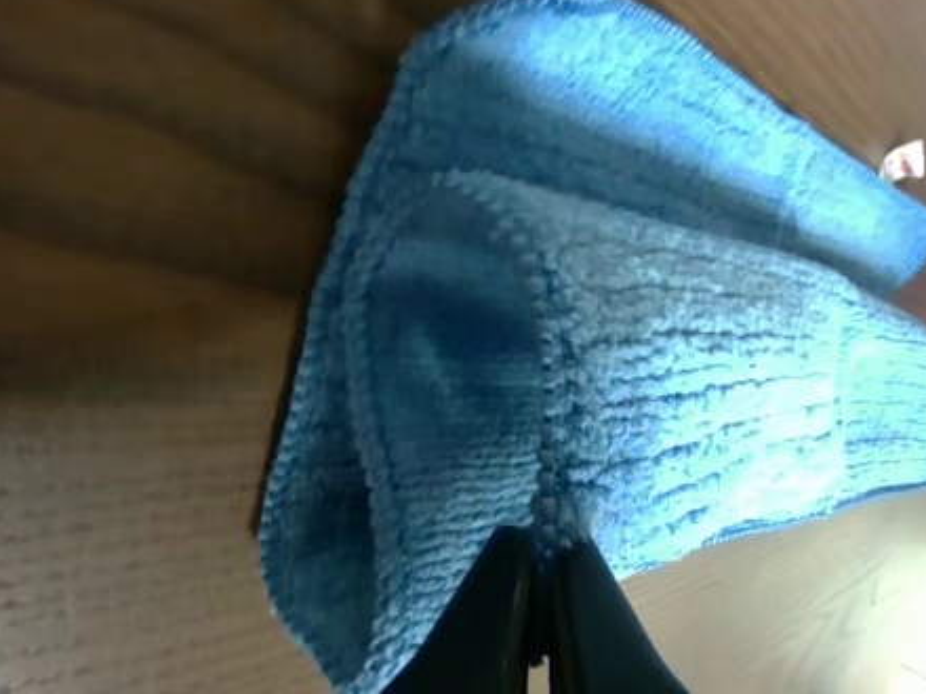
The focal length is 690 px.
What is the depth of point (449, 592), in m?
0.111
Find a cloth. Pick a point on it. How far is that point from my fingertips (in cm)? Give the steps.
Where the fingertips would meet: at (528, 557), depth ≈ 9.5 cm
Cloth: at (588, 371), depth ≈ 9.9 cm
Forward = object depth - fingertip depth = 9.9 - 9.5 = 0.4 cm
Right of the fingertips ≈ 0.9 cm
Down from the fingertips ≈ -2.6 cm
Distance = sqrt(forward^2 + right^2 + down^2) = sqrt(0.4^2 + 0.9^2 + (-2.6)^2) = 2.8 cm
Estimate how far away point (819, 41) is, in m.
0.213
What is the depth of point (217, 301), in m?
0.098
